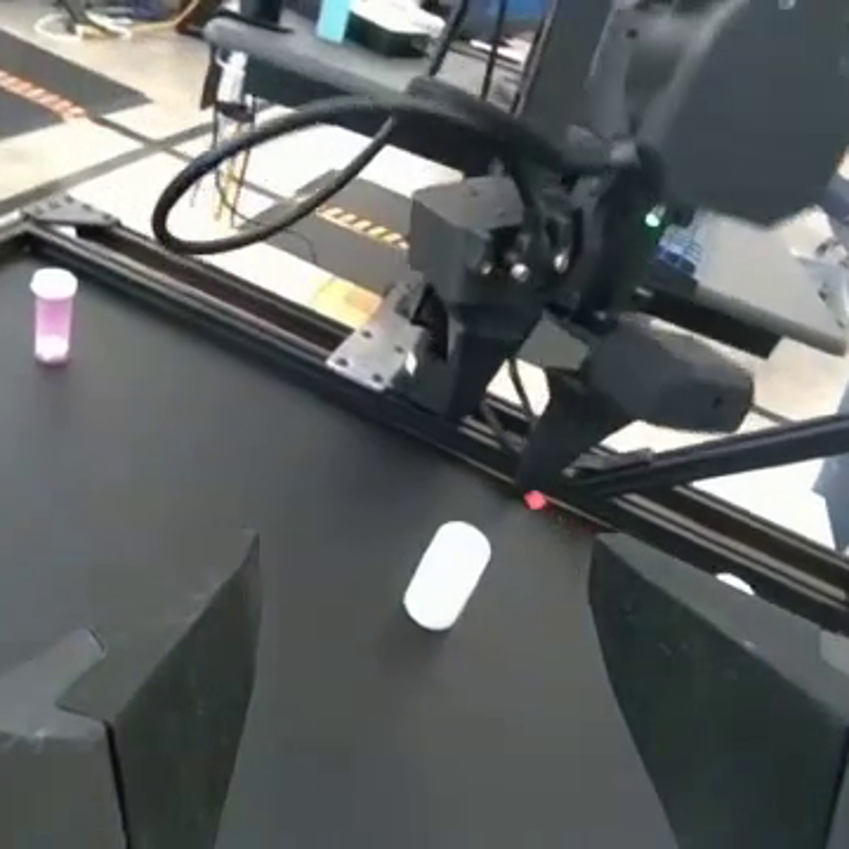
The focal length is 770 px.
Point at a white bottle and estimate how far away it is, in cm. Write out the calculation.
Pixel: (456, 557)
Endpoints: (421, 563), (472, 589)
Size in the image = √((472 - 421)² + (589 - 563)²) = 57 px
True size ≈ 3.1 cm
Distance from the camera = focal length × true size / size in the image = 770 × 3.1 / 57 = 41.9 cm
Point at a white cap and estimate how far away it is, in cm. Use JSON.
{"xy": [53, 284], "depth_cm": 50.7}
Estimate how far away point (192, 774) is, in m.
0.077
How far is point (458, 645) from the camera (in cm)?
44.4
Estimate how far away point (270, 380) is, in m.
0.589
